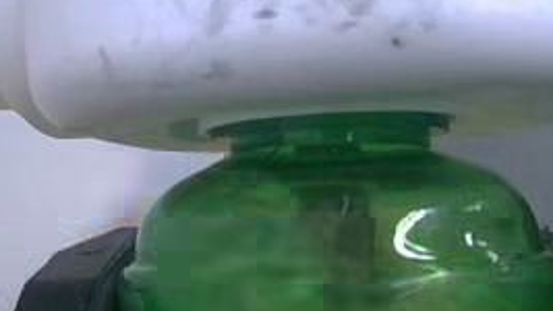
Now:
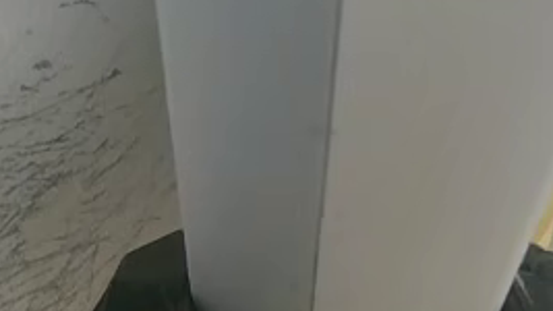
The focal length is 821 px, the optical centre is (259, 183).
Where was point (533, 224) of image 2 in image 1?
moved
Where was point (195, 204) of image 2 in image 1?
moved
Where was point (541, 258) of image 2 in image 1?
on the gripper
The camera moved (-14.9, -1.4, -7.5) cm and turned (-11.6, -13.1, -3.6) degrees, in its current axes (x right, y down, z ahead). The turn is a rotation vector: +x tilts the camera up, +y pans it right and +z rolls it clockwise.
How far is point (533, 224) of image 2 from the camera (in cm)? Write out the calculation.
Same point in image 1: it moved, so can't triangulate
Depth: about 6.4 cm
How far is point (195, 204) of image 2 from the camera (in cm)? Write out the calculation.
Same point in image 1: it moved, so can't triangulate
Depth: about 6.5 cm
